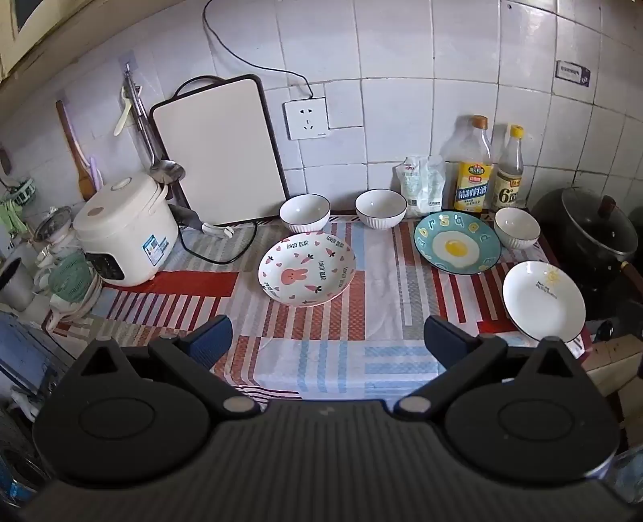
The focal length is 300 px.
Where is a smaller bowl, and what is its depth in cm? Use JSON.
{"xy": [306, 213], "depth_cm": 71.8}
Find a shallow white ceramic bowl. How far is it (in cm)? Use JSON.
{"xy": [380, 209], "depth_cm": 69.2}
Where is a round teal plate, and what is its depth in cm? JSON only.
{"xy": [454, 241], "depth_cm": 62.4}
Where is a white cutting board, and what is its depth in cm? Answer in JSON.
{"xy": [213, 131], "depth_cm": 55.4}
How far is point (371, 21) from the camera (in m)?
0.41
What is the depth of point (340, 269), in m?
0.62
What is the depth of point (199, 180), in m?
0.64
